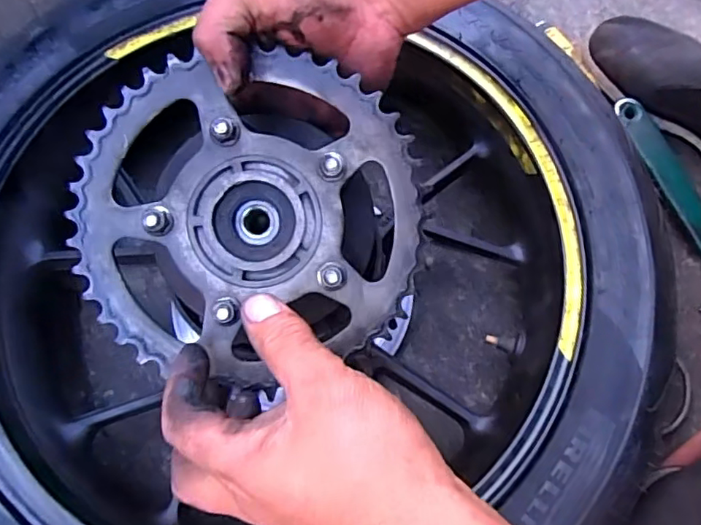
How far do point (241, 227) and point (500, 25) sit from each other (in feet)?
0.915

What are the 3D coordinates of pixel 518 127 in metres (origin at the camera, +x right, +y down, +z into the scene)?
(0.135, -0.109, 0.443)

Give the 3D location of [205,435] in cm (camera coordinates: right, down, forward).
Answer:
(-6.4, 7.7, 25.5)

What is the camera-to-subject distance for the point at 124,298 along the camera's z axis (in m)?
0.330

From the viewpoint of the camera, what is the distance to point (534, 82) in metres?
0.442

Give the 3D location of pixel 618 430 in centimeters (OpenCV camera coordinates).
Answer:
(17.4, 11.0, 35.4)

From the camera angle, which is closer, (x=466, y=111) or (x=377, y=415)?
(x=377, y=415)

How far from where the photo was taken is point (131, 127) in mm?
327

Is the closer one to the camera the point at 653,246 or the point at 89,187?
the point at 89,187

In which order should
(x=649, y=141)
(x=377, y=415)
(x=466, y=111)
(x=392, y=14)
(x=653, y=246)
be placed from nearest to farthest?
1. (x=377, y=415)
2. (x=392, y=14)
3. (x=653, y=246)
4. (x=466, y=111)
5. (x=649, y=141)

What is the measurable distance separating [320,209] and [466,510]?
18.4cm

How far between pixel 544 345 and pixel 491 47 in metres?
0.245

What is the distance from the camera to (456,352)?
513mm

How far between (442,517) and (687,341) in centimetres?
41.9

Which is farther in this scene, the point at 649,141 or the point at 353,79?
the point at 649,141

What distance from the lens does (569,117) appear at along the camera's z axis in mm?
426

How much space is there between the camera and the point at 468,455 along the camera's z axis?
40.1 cm

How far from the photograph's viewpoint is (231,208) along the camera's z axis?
0.334 m

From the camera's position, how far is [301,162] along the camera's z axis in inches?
13.04

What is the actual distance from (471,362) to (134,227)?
0.317m

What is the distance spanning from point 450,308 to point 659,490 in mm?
223

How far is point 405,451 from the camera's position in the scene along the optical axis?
0.221 m

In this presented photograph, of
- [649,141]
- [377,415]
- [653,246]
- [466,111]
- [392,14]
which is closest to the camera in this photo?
[377,415]
